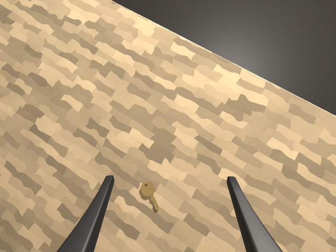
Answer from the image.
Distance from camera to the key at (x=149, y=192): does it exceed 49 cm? no
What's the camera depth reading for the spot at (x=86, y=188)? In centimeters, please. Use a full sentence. From the viewpoint of this photo, the spot at (x=86, y=188) is 31.7 cm away.
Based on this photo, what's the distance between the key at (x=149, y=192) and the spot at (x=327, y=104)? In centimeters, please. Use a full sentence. The straight-line distance between the key at (x=149, y=192) and the spot at (x=327, y=104) is 119.5 cm.
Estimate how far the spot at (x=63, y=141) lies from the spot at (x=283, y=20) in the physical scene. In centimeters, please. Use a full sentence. The distance of the spot at (x=283, y=20) from the spot at (x=63, y=141) is about 136.3 cm.
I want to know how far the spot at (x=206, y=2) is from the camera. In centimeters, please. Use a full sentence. Seen from the camera, the spot at (x=206, y=2) lies at a depth of 126.9 cm.
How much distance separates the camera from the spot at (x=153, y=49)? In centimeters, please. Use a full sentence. Seen from the camera, the spot at (x=153, y=49) lies at a depth of 34.2 cm.
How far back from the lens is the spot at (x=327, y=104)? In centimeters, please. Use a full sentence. Along the camera's viewing axis, the spot at (x=327, y=104) is 108.8 cm out.
